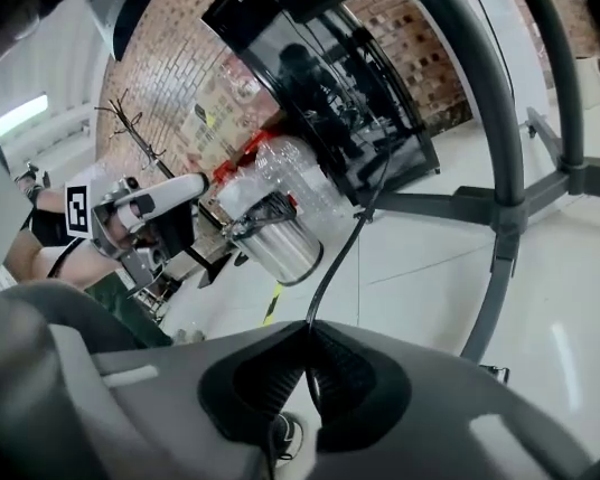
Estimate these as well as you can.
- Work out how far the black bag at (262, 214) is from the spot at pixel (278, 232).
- The Euclidean distance from the black bag at (262, 214) to the spot at pixel (278, 232) measures 8.3 centimetres.
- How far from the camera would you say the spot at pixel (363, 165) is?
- The spot at pixel (363, 165) appears at a camera distance of 57.3 centimetres.
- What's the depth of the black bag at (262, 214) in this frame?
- Seen from the camera, the black bag at (262, 214) lies at a depth of 47.6 centimetres.
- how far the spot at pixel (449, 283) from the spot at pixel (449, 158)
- The segment joining the spot at pixel (449, 283) and the spot at pixel (449, 158) has a length of 56.6 centimetres.
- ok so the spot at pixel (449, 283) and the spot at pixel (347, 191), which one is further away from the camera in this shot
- Of the spot at pixel (449, 283) and the spot at pixel (347, 191), the more remote from the camera is the spot at pixel (347, 191).
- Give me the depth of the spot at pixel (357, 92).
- The camera depth at the spot at pixel (357, 92) is 42.1 centimetres.
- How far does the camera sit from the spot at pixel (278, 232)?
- The spot at pixel (278, 232) lies at roughly 53.1 centimetres from the camera.
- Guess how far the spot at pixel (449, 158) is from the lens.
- The distance between the lens and the spot at pixel (449, 158) is 49.5 centimetres.
